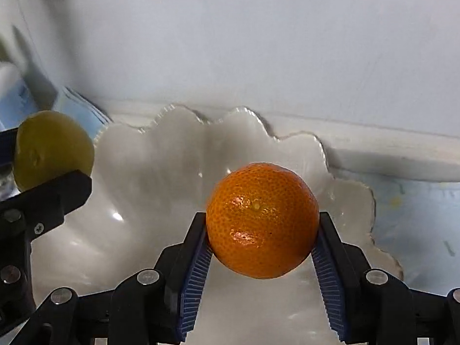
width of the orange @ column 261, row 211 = 3.9 cm
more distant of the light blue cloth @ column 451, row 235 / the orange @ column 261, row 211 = The light blue cloth
